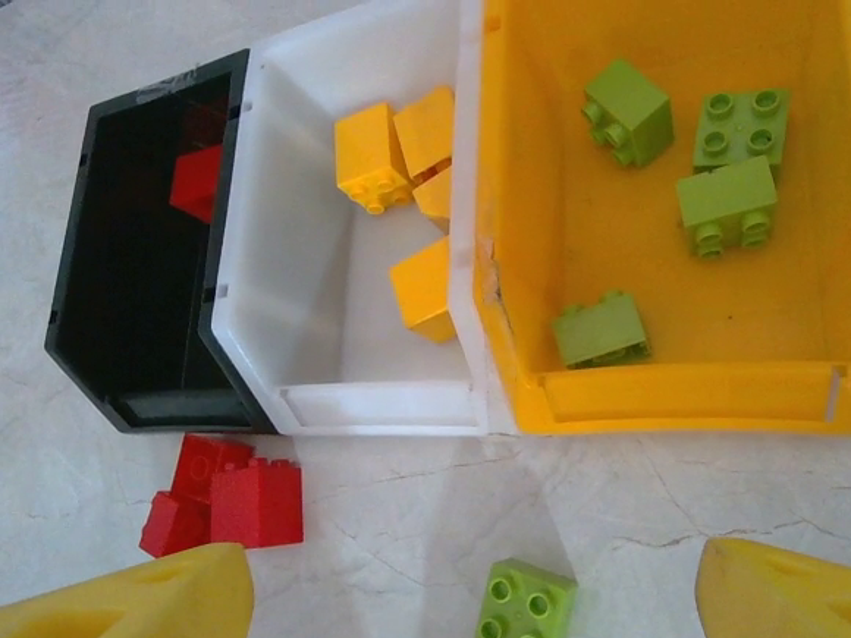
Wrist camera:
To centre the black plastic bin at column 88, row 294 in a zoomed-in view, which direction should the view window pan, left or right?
left

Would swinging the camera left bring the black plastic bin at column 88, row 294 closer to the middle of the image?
yes

